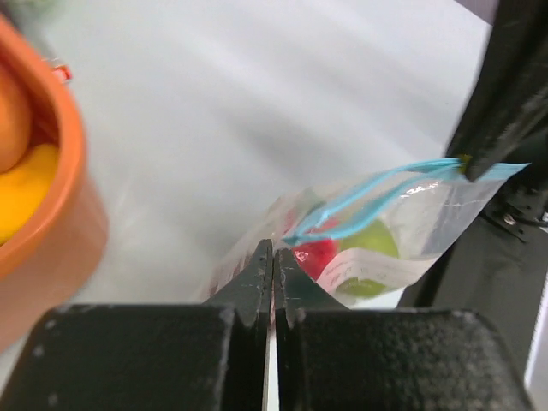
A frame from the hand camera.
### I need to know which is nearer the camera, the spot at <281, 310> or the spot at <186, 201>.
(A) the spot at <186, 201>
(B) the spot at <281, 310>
B

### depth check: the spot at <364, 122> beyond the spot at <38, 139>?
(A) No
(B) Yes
B

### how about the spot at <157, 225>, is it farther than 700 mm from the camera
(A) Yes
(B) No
B

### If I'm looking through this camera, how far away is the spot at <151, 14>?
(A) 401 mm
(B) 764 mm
A

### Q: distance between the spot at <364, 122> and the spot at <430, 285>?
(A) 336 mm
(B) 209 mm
B

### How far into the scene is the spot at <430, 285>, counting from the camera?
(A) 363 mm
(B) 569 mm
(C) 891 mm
A

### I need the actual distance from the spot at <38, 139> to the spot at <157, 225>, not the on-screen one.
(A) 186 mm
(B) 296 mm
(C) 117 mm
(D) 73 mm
C

